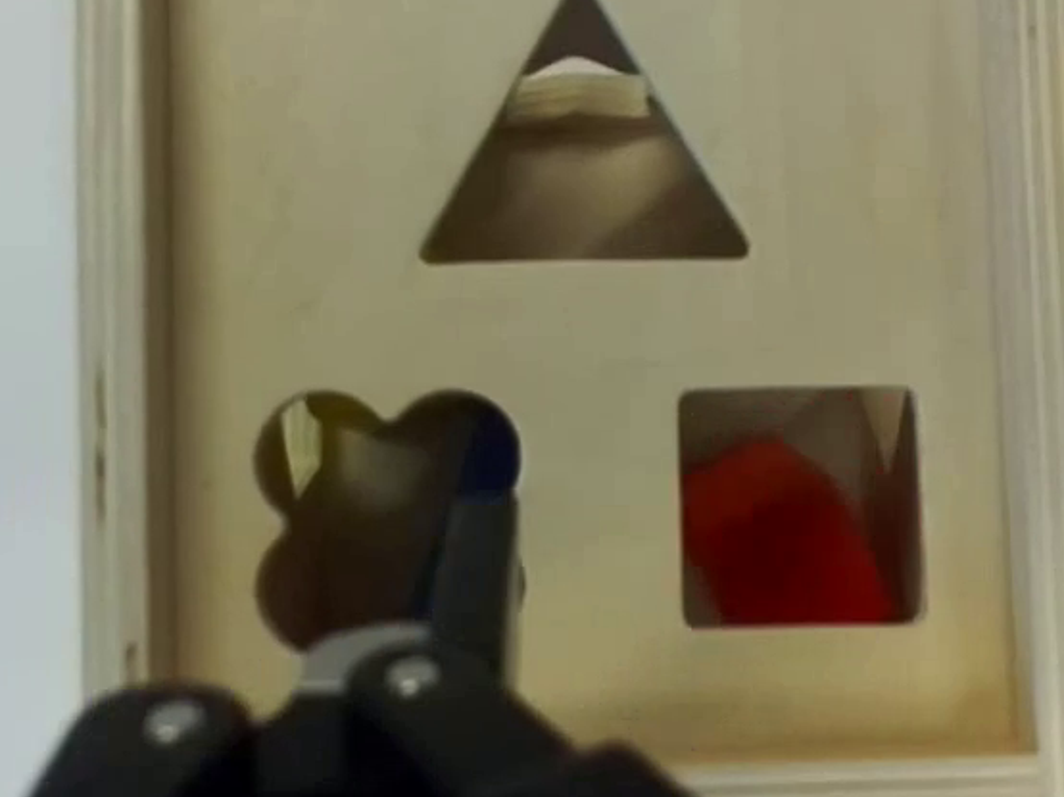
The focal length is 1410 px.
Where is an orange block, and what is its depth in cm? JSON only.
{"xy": [784, 538], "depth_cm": 21.0}
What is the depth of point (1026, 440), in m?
0.196
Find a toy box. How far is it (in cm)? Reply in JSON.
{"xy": [300, 129], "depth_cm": 20.7}
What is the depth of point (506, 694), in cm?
11.7
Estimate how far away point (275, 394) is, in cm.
20.4
